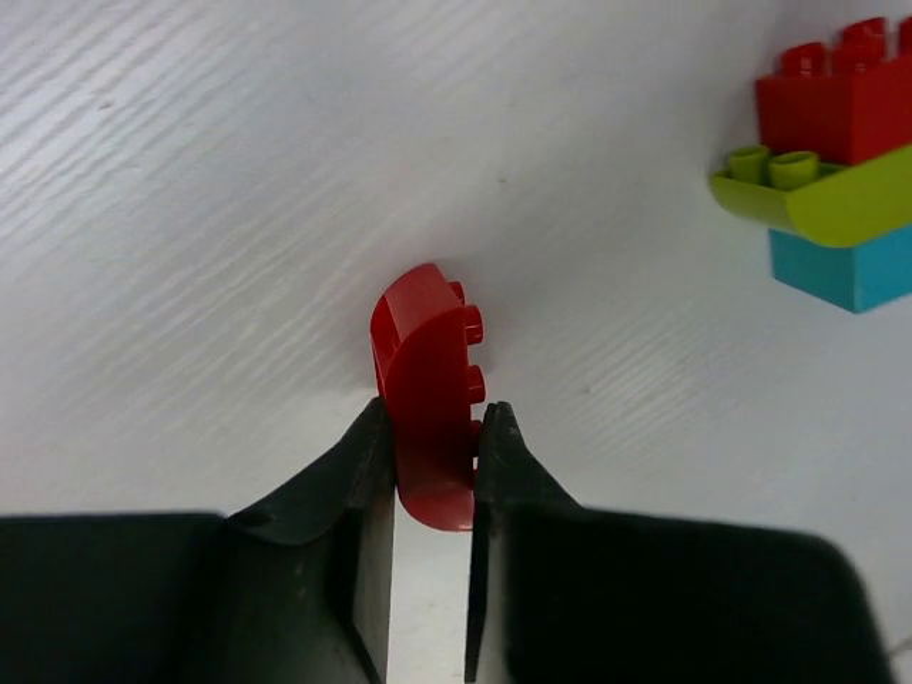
**Question:** How wide is the red curved lego near (425,327), for grasping purposes?
**Answer:** 2 cm

**Question:** Report the depth value at the dark red lego near (837,103).
**Answer:** 12 cm

**Question:** How much length does the red curved lego near (425,327) have?
**Answer:** 6 cm

**Question:** How far away does the red curved lego near (425,327) sit from the point where this was shot?
**Answer:** 12 cm

